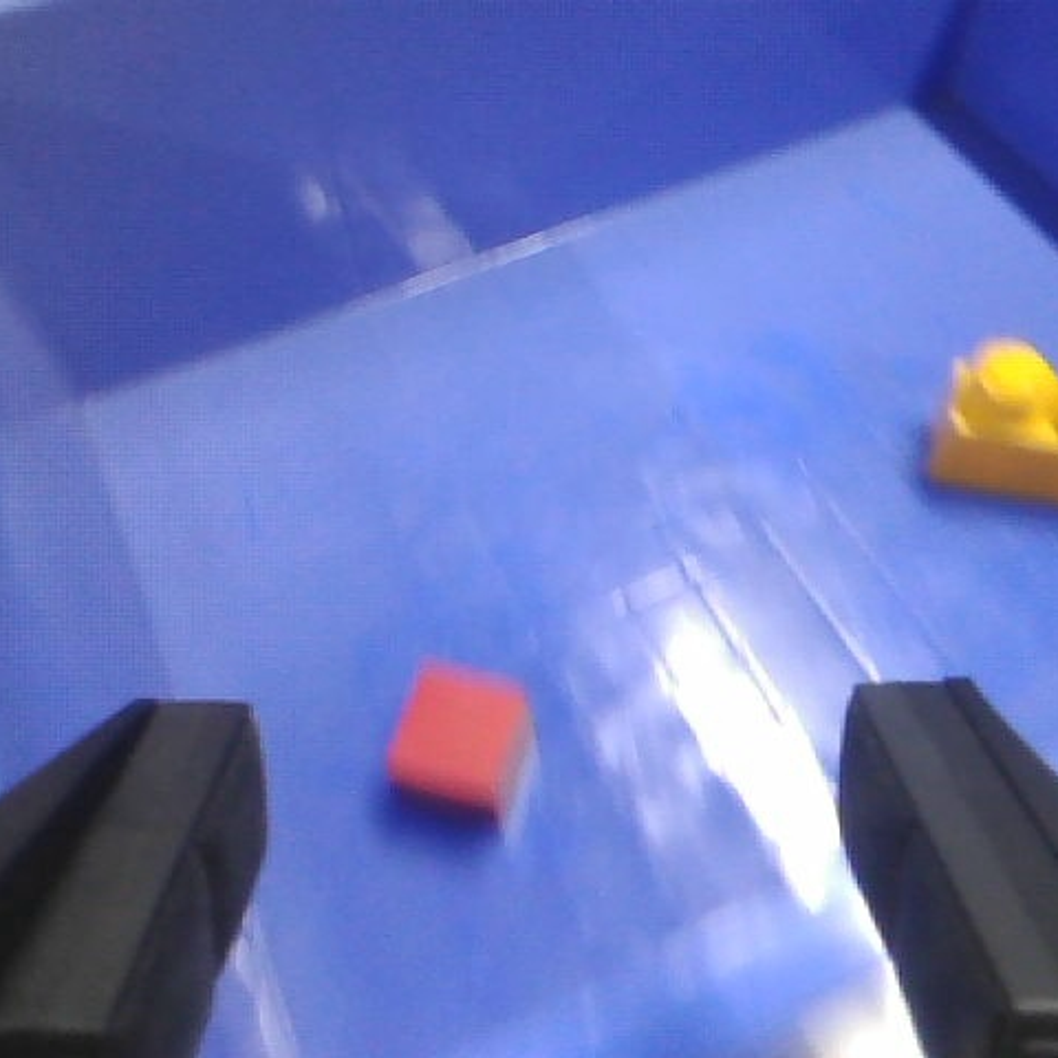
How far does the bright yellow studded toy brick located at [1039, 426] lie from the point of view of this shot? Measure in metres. About 0.371 metres.
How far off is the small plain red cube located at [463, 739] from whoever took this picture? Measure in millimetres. About 321 millimetres.
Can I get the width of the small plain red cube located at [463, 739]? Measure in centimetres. About 3.9 centimetres.
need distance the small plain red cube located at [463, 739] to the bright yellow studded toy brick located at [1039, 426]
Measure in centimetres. About 22.0 centimetres.
